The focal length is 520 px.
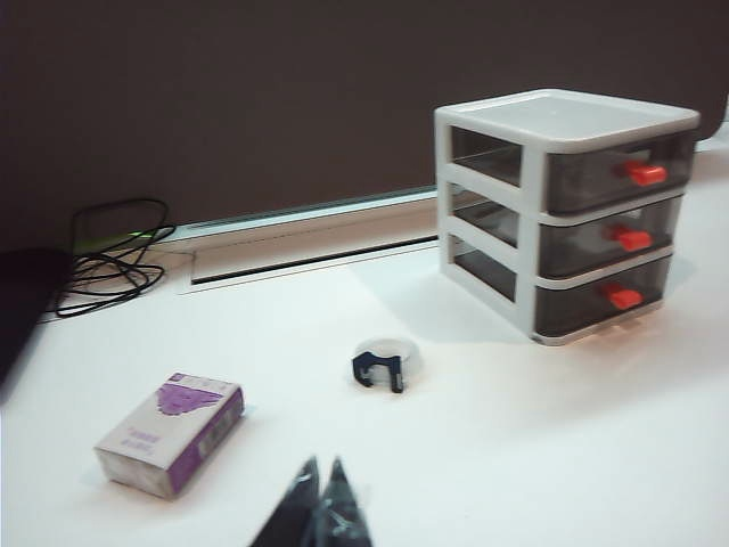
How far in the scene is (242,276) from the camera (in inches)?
21.62

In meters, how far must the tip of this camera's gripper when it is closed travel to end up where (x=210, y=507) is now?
0.232

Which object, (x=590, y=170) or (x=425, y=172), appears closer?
(x=590, y=170)

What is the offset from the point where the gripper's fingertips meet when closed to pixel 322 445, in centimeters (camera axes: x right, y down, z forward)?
(-2.3, 6.9, 23.2)

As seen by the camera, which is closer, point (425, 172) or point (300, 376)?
point (300, 376)

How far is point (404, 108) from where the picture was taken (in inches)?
25.32

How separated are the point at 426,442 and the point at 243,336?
0.648ft

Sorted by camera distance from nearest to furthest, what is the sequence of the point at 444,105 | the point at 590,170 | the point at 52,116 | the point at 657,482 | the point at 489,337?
the point at 657,482
the point at 590,170
the point at 489,337
the point at 52,116
the point at 444,105

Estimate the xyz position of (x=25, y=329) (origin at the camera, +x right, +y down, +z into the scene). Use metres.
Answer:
(-0.306, 0.048, 0.457)

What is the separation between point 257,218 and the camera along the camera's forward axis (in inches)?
26.61

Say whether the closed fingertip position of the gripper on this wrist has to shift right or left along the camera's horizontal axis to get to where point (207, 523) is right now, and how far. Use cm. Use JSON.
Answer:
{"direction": "left", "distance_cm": 8.1}

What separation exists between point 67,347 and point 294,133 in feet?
1.103

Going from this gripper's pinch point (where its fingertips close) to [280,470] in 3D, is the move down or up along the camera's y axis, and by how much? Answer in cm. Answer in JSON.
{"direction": "down", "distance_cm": 7.9}

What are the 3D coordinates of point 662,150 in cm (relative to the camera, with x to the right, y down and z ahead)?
(20.1, -8.7, 36.3)

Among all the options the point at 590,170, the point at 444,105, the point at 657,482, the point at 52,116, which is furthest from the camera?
the point at 444,105

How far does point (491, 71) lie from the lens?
64.7 cm

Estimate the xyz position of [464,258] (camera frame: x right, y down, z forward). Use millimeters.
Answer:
(86, -16, 491)

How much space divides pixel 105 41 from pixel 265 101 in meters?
0.169

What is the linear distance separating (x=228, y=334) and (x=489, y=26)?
469mm

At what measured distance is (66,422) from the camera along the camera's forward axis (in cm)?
36.5

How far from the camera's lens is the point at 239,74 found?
0.579 metres

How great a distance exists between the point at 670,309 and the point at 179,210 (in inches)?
21.05

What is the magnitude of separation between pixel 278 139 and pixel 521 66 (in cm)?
31.7

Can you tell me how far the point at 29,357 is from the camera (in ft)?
1.453

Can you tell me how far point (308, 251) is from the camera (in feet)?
1.950

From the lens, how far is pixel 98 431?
355mm

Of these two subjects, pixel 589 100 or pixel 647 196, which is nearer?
pixel 647 196
